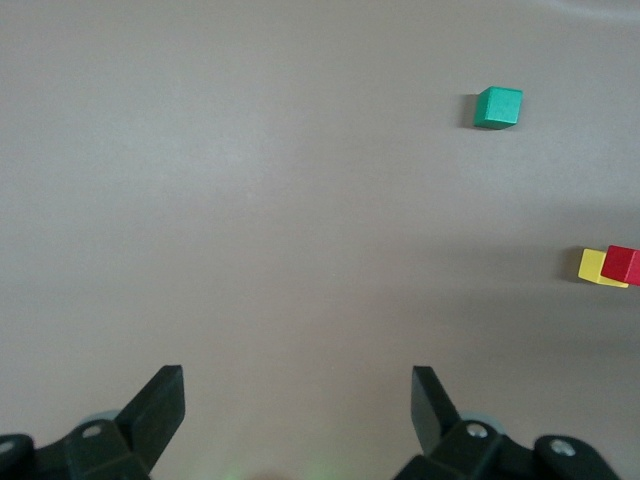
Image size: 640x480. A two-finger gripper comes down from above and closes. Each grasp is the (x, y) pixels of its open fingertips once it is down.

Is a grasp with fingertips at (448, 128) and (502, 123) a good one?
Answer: No

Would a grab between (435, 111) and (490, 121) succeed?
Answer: No

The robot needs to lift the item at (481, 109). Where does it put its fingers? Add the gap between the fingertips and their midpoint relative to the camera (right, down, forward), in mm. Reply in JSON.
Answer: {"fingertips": [[466, 116], [523, 104]], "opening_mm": 89, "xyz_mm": [266, -207, 596]}

